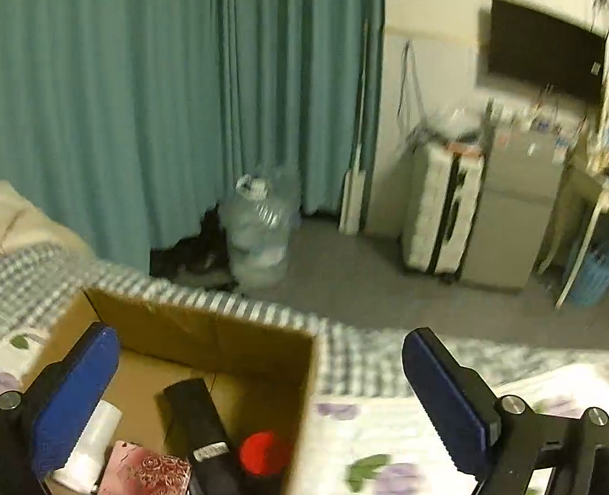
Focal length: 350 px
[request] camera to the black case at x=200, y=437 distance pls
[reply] 252 millimeters.
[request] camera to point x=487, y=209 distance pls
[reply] 1428 millimeters.
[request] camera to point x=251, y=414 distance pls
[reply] 295 millimeters.
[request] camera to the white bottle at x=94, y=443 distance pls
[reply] 222 millimeters.
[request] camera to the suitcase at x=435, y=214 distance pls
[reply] 1483 millimeters.
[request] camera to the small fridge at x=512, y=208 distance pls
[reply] 1392 millimeters.
